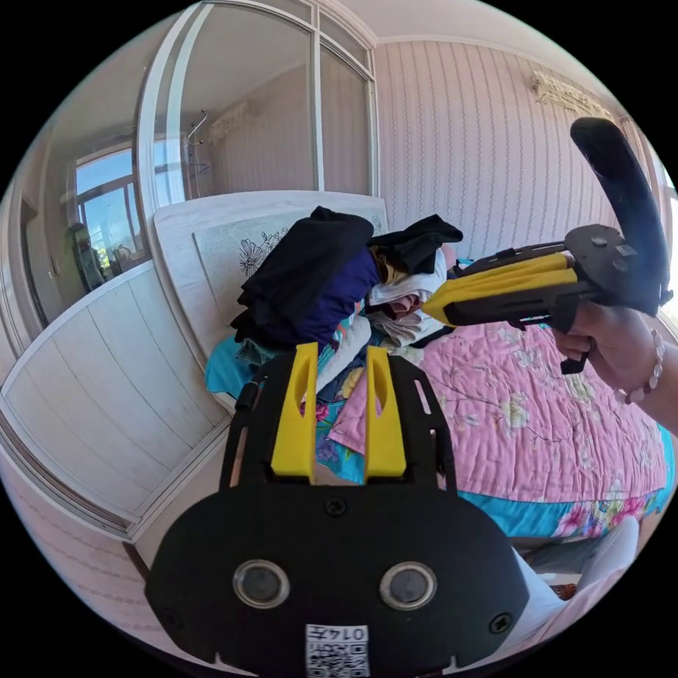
Prompt: How far is it from the folded black garment at (312, 259) over to the point at (441, 197)? Round it. Say it as you would aloud. Not visible? Then just say "None".
Response: Two hundred four centimetres.

Prompt: Depth estimate for the point at (416, 519), please. Round it. Say it as you would aloud.
Response: Four centimetres.

Prompt: How far is the point at (342, 165) away from the point at (471, 409)? Round it. Say it as you would aloud.
Response: Two hundred seventy-two centimetres.

Prompt: How far does the white headboard at (208, 241) lie from the point of view of this shot? Round it. Say it as you would aloud. Not visible? Then just say "None".
Response: Sixty-four centimetres.

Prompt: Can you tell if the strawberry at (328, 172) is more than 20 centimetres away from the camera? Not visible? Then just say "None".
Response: None

